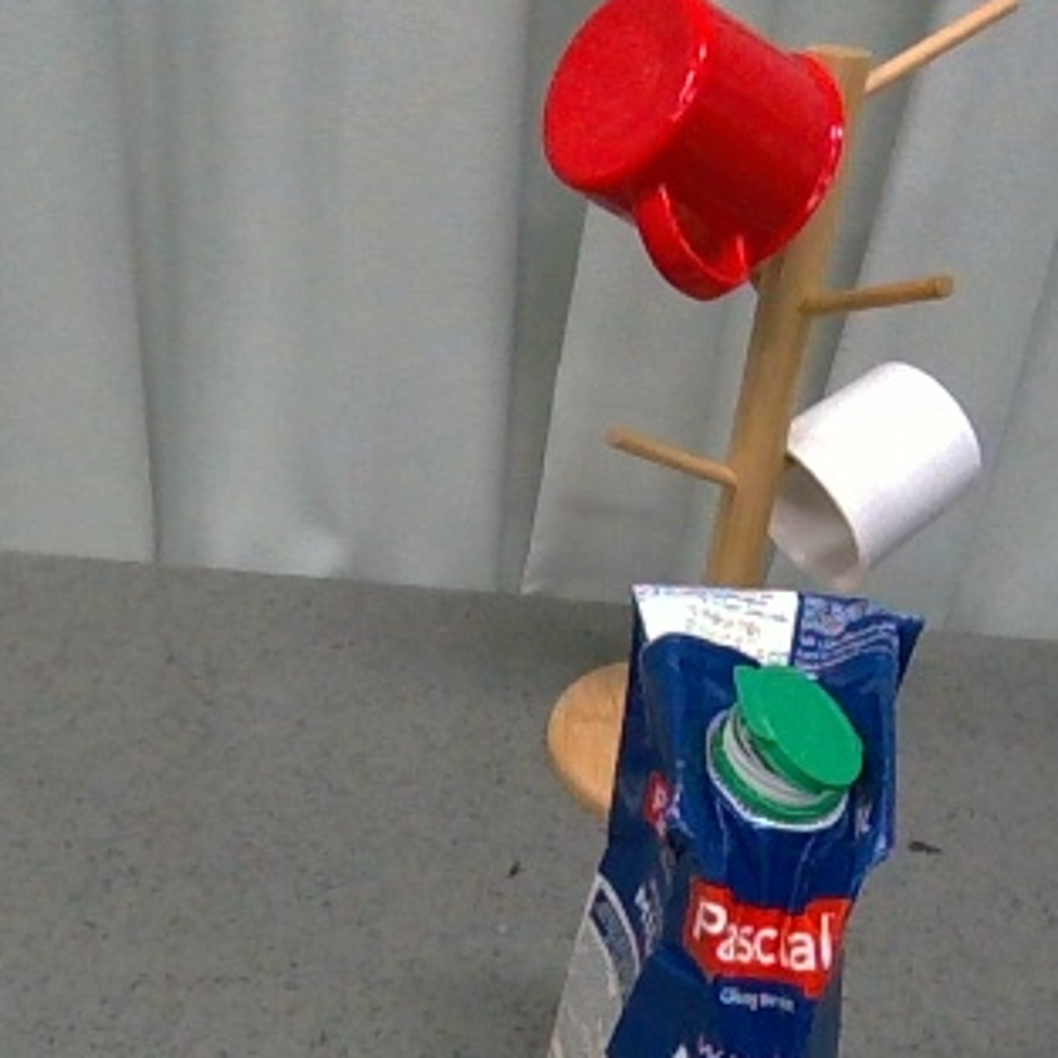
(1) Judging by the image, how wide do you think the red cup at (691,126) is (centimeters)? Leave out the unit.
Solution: 9.3
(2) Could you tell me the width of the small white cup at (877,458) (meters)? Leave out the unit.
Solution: 0.086
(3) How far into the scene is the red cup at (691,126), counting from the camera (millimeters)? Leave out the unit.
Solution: 395
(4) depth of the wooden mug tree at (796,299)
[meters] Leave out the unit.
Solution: 0.471
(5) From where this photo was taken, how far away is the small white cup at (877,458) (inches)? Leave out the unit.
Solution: 20.0
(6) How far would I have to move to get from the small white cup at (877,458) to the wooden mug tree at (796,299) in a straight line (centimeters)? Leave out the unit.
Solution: 7.4
